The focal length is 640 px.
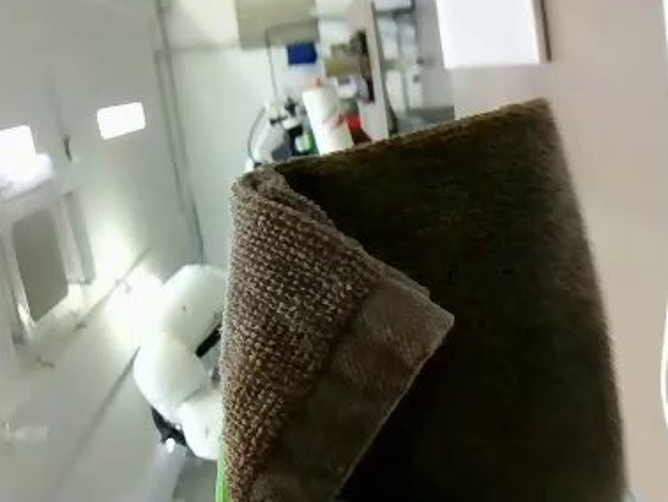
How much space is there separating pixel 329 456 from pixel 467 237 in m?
0.05

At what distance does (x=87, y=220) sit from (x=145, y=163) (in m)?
1.23

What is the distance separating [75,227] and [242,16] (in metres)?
2.67

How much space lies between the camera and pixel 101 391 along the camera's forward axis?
11.331 feet

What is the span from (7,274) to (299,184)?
3.00m

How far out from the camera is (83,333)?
3.38 metres

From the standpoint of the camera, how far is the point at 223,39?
5.29 meters

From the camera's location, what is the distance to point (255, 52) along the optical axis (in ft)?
17.45

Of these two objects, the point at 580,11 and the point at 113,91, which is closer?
the point at 580,11

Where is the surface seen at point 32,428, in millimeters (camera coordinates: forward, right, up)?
(2682, -1380, -826)

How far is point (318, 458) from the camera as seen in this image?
110mm

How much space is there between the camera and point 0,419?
8.026 feet

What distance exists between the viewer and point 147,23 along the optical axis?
507.9cm

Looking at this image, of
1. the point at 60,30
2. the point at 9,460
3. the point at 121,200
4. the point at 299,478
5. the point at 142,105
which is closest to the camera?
the point at 299,478

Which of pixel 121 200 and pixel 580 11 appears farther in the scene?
pixel 121 200

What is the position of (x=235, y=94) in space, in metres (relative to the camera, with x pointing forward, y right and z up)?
(5.400, -0.819, 1.349)

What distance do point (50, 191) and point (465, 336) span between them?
138.07 inches

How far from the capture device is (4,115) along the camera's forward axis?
284.1 centimetres

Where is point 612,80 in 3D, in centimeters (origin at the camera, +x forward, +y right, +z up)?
(45.3, 21.6, 13.0)

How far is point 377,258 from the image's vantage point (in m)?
0.12

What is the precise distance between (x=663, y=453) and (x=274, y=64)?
5.27 metres

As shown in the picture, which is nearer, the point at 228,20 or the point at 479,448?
the point at 479,448

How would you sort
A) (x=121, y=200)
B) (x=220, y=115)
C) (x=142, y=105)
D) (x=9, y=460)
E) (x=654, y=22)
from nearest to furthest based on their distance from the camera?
(x=654, y=22) → (x=9, y=460) → (x=121, y=200) → (x=142, y=105) → (x=220, y=115)
